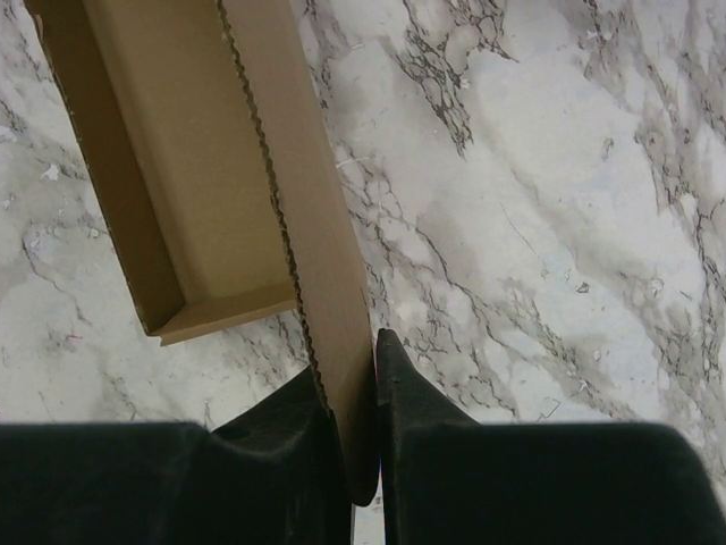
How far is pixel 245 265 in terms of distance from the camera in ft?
0.86

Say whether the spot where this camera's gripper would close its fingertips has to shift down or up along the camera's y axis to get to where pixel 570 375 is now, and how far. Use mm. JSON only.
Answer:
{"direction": "down", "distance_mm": 40}

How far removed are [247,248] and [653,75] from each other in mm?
242

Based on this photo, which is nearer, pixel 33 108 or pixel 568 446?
pixel 568 446

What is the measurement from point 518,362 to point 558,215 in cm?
8.7

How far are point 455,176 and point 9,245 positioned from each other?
232mm

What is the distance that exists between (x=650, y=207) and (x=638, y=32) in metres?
0.10

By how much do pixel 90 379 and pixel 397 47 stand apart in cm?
23.8

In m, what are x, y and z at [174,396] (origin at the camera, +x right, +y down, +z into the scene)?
(-0.102, 0.067, 0.270)

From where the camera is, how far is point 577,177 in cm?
26.8

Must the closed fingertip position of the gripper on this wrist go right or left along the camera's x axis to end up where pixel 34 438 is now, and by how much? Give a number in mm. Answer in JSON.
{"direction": "left", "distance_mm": 24}

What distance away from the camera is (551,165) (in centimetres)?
26.6

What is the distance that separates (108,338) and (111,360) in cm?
1.2

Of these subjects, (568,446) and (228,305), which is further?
(228,305)

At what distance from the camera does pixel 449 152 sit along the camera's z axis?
0.862 feet

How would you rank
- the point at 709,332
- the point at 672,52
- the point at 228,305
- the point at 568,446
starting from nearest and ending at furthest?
the point at 568,446
the point at 228,305
the point at 672,52
the point at 709,332

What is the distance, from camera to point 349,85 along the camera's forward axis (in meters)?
0.26

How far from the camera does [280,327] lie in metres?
0.27

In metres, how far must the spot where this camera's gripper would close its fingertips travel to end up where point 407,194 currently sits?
0.13

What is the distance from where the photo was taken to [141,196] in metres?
0.24

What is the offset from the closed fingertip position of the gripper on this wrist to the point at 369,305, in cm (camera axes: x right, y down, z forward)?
(0.2, -0.2, 12.0)

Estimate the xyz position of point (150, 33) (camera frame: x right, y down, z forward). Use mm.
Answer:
(-104, -117, 245)

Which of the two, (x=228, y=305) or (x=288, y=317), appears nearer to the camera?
(x=228, y=305)

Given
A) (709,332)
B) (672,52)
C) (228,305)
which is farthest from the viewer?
(709,332)

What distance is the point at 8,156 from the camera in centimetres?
25.1

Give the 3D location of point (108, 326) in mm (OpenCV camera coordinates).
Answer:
(-133, 28, 263)

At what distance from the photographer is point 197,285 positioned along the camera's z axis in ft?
0.86
